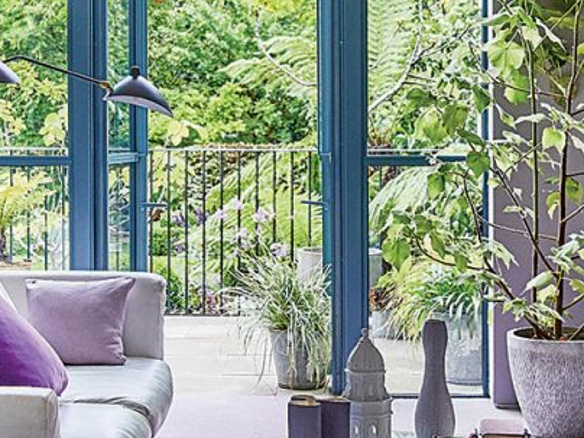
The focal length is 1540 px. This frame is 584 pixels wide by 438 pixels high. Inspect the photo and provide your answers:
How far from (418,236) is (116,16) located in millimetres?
1739

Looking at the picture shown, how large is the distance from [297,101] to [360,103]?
3329 millimetres

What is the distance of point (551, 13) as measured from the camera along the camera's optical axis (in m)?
5.69

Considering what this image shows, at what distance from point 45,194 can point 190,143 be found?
11.3 feet

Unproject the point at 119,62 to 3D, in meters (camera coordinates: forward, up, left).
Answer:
(6.43, 0.64, 0.71)

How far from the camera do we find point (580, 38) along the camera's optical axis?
243 inches

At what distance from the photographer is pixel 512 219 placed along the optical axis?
620 centimetres

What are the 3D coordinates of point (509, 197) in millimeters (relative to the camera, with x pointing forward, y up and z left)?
(6213, 88, -881)

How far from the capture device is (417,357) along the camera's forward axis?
21.3 feet

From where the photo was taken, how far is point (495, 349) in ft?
20.4

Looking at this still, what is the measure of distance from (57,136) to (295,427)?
122 inches

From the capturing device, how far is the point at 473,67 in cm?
577

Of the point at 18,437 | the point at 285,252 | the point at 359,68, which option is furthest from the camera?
the point at 285,252

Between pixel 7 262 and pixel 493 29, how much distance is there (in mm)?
2173

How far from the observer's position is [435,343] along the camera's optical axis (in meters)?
3.70

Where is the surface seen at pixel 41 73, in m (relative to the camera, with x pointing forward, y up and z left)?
(6.29, 0.59, 1.01)

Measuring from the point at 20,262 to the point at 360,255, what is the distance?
1394 millimetres

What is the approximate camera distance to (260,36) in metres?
9.77

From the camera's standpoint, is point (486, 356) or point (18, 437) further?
point (486, 356)

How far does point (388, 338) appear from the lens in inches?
255

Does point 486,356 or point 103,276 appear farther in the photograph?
point 486,356

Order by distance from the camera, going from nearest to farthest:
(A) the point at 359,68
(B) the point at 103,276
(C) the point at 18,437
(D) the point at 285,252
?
(C) the point at 18,437 < (B) the point at 103,276 < (A) the point at 359,68 < (D) the point at 285,252

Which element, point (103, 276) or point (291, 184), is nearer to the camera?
point (103, 276)
